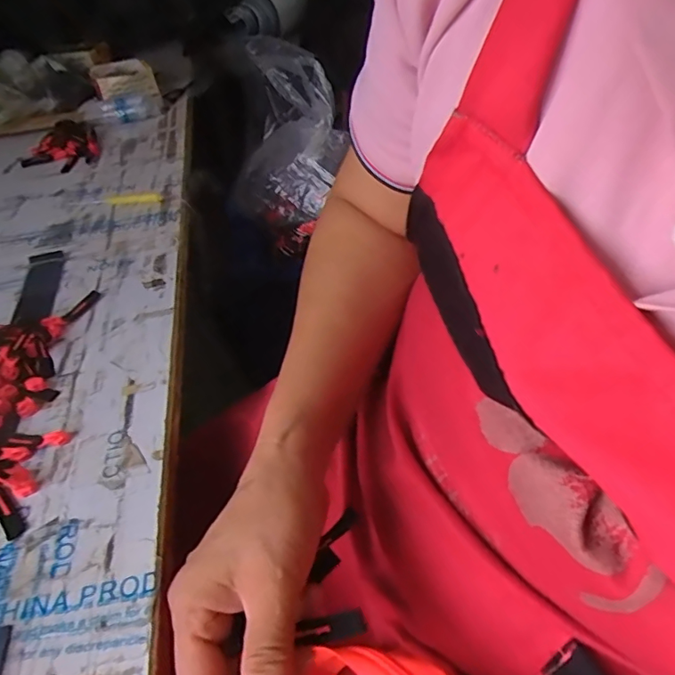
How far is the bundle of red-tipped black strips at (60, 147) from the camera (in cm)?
79.8
